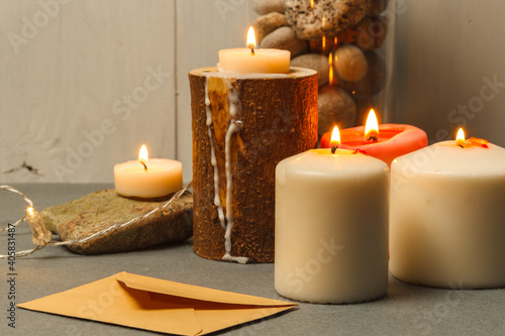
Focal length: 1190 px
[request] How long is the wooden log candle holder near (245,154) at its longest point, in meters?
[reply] roughly 0.103 m
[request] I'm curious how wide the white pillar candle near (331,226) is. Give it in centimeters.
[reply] roughly 5.3 cm
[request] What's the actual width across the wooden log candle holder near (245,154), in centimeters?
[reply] roughly 6.5 cm
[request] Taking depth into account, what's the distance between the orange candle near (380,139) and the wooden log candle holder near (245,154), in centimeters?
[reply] roughly 7.9 cm
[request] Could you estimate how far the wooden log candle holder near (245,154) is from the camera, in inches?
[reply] roughly 24.9 in
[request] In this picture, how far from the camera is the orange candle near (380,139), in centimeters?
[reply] roughly 65.9 cm
